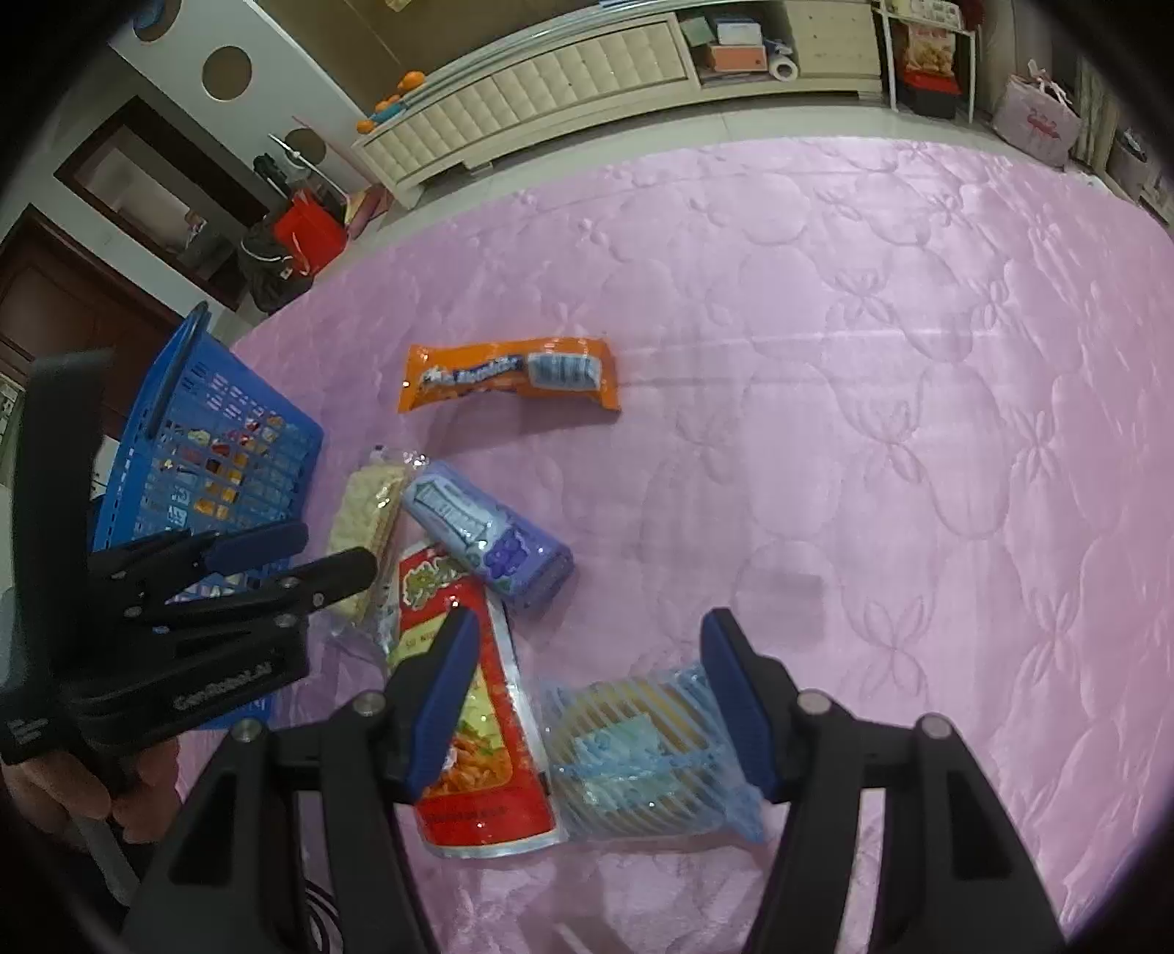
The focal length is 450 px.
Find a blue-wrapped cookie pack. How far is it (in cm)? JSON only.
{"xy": [519, 561], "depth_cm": 15.0}
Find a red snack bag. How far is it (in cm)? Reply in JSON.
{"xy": [486, 806], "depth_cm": 13.0}
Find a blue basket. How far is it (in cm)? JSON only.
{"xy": [218, 452], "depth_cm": 17.9}
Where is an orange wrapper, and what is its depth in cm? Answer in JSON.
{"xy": [536, 365], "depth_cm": 17.4}
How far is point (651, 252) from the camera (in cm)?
19.8
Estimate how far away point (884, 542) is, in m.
0.121
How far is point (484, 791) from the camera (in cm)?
13.3
